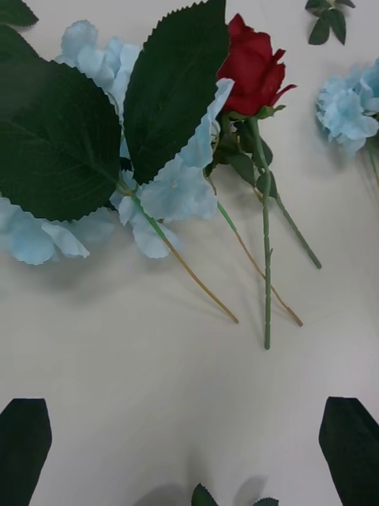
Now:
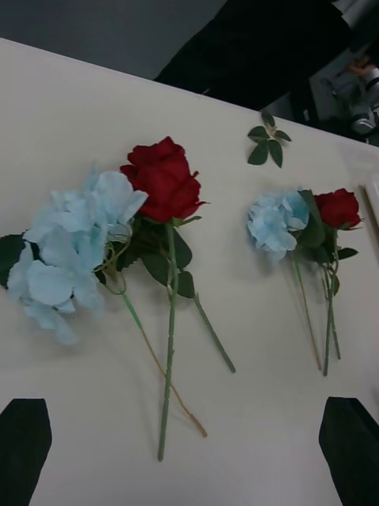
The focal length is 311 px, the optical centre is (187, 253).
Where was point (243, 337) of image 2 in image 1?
[325, 234]
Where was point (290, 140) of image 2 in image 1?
[353, 6]
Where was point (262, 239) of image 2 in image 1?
[337, 129]
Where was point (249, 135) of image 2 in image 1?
[306, 8]
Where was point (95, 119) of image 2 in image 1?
[147, 11]
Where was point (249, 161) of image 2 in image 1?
[309, 41]
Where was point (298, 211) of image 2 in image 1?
[378, 89]
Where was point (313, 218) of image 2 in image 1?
out of view
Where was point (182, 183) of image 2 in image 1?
[269, 65]
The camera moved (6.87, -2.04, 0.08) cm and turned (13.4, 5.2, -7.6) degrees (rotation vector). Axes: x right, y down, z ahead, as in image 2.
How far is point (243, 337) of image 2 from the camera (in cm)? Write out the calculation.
Same point in image 1: (325, 234)
Lens distortion: small
Corrected for the turn = (325, 234) rotated by (-13.4, -5.2, 7.6) degrees = (291, 323)
Disparity in x = 291 − 243 = 48 px
Pixels from centre = 291 − 187 = 104 px
Depth = (focal length × move right − pixels from centre × move ahead) ÷ disparity = (311 × 6.87 − 104 × 0.08) ÷ 48 = (2136.57 − 8.32) ÷ 48 = 2128.25 ÷ 48 = 44.3 cm
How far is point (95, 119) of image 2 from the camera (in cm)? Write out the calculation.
Same point in image 1: (147, 11)
Lens distortion: small
Corrected for the turn = (147, 11) rotated by (-13.4, -5.2, 7.6) degrees = (149, 105)
Disparity in x = 149 − 95 = 54 px
Pixels from centre = 149 − 187 = -38 px
Depth = (focal length × move right − pixels from centre × move ahead) ÷ disparity = (311 × 6.87 − (-38) × 0.08) ÷ 54 = (2136.57 − (-3.04)) ÷ 54 = 2139.61 ÷ 54 = 39.6 cm
